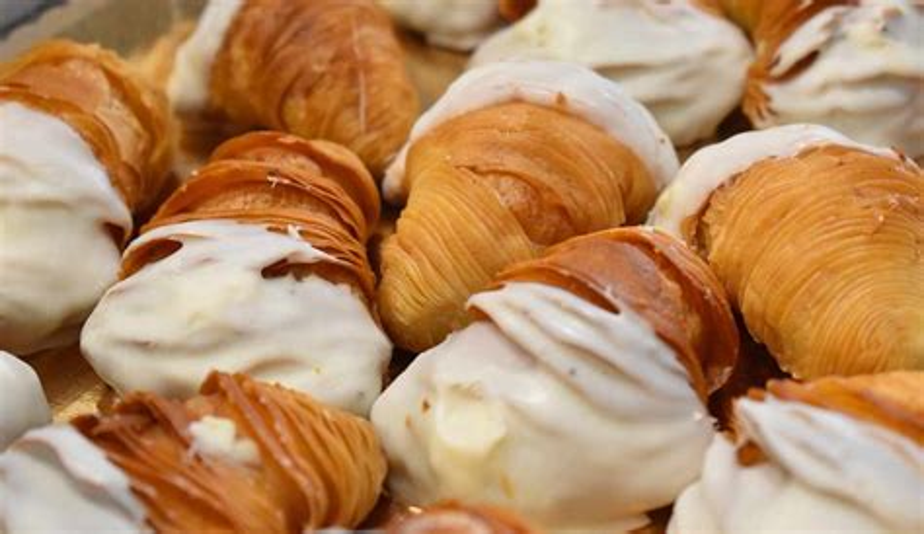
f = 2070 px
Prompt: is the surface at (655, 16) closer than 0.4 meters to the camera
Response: No.

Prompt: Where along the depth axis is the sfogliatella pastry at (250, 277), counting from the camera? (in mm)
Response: Roughly 571 millimeters.

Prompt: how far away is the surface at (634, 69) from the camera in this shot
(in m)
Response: Roughly 0.671 meters.

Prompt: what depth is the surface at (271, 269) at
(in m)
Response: Roughly 0.577 meters.

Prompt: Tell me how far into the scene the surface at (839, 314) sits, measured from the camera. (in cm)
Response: Roughly 55.7 centimeters.

